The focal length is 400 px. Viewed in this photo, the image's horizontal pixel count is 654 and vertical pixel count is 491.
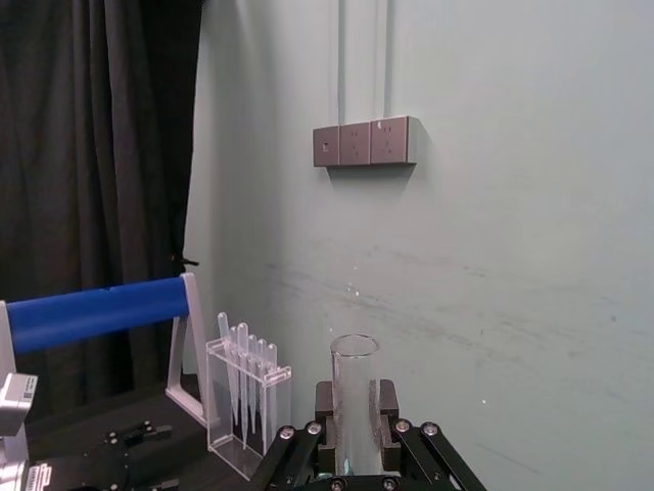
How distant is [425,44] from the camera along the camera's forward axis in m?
0.760

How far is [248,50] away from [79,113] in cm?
49.8

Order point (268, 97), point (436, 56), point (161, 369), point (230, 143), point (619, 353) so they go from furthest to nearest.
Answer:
point (230, 143) → point (268, 97) → point (161, 369) → point (436, 56) → point (619, 353)

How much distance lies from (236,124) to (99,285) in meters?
0.619

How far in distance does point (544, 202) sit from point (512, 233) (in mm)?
71

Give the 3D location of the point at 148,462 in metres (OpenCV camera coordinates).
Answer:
(-0.292, 0.346, 0.649)

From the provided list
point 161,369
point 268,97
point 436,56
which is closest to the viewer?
point 436,56

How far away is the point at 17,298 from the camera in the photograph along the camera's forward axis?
41.39 inches

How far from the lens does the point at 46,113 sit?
3.263 ft

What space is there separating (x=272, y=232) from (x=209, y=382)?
0.579 meters

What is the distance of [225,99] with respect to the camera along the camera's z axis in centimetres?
129.9

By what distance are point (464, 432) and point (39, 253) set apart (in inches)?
43.49

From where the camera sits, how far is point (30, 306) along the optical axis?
0.568 metres

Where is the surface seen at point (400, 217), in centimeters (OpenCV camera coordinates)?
(15.0, -6.9, 84.5)

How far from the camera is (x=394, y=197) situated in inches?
33.42

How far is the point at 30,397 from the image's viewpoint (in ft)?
1.210

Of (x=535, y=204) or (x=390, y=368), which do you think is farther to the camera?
(x=390, y=368)

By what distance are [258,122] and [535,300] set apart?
0.883 m

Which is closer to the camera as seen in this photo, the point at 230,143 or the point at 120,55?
the point at 120,55

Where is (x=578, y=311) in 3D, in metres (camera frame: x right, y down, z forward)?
(0.385, 0.094, 0.613)

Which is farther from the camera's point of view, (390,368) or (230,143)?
(230,143)

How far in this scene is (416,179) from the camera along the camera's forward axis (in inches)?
31.76

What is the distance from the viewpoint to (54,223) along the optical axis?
1.020 metres
